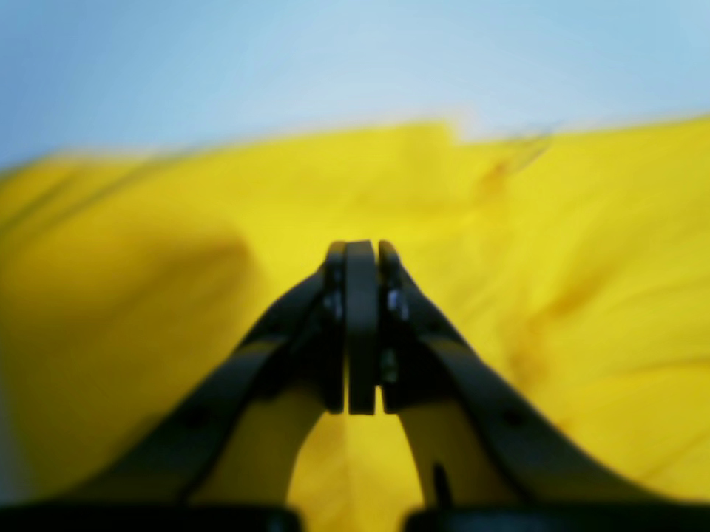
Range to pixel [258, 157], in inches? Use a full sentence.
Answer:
Pixel [258, 157] sits 7.6 in from the camera.
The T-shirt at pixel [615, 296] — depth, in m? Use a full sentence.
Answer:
The estimated depth of the T-shirt at pixel [615, 296] from the camera is 0.214 m.
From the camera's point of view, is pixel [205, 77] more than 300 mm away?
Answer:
no
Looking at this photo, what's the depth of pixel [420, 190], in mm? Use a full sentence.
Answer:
Pixel [420, 190] is at a depth of 204 mm.
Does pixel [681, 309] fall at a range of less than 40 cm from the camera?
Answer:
yes
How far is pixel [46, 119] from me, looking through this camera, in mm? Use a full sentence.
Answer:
In camera coordinates, pixel [46, 119] has a depth of 178 mm.
